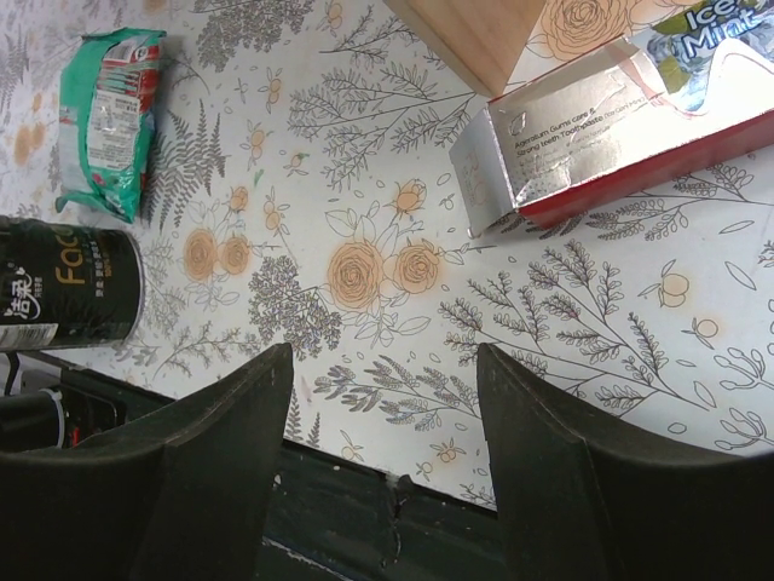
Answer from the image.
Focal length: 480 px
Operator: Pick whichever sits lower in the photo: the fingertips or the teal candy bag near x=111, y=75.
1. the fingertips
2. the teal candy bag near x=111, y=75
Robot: 1. the fingertips
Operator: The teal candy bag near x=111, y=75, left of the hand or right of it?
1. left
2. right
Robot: 1. left
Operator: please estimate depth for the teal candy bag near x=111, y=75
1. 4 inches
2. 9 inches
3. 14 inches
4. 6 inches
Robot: 3. 14 inches
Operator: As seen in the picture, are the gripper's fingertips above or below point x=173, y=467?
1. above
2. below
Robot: 1. above
